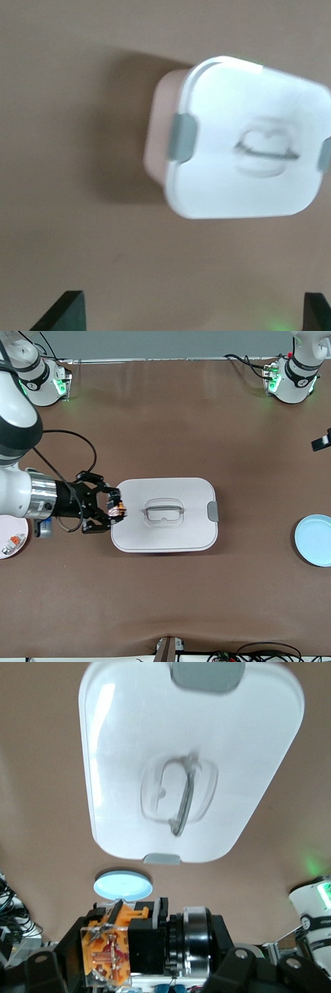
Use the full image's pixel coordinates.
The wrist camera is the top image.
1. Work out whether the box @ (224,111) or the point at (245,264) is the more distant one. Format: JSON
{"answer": "point at (245,264)"}
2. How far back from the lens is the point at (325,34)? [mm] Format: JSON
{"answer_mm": 786}
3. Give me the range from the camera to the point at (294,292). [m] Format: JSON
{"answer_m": 0.975}
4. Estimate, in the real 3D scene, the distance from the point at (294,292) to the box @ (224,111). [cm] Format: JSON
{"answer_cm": 67.5}
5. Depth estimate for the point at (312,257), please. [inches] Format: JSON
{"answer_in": 38.3}
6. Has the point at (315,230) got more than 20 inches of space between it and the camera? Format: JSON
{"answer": true}
